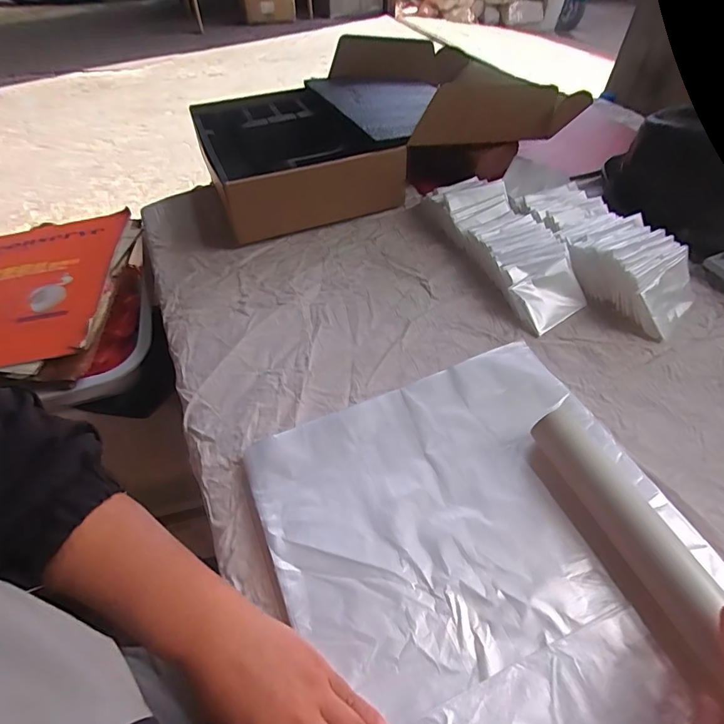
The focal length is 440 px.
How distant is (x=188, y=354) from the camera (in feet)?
1.65

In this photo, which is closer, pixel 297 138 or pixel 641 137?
pixel 641 137

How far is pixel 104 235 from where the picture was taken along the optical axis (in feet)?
2.23

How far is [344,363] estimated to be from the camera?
0.47 metres

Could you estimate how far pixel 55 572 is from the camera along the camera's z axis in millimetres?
260

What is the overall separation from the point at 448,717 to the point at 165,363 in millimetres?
605

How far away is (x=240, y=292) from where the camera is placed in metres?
0.56

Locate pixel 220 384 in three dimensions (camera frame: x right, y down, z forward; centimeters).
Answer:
(-14.9, 2.3, 46.6)

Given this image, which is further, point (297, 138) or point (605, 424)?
point (297, 138)

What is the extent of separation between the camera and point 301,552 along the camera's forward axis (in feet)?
1.13

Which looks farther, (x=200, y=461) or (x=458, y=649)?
(x=200, y=461)

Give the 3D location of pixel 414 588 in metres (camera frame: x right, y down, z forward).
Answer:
(0.039, 0.168, 0.327)

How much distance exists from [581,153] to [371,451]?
768 millimetres

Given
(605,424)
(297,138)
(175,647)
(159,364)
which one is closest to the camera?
(175,647)

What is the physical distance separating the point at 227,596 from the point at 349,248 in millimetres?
454

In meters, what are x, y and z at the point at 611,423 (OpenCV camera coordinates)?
(0.240, 0.059, 0.425)

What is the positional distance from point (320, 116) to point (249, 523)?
70.3 cm

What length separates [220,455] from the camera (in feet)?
1.36

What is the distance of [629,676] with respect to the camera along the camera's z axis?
29.0 centimetres

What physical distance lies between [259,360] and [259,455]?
12.1 cm

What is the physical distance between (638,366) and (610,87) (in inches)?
72.10

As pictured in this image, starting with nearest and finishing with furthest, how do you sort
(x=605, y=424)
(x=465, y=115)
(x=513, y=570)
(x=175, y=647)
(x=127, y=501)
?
(x=175, y=647), (x=127, y=501), (x=513, y=570), (x=605, y=424), (x=465, y=115)

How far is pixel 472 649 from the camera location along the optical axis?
303 mm
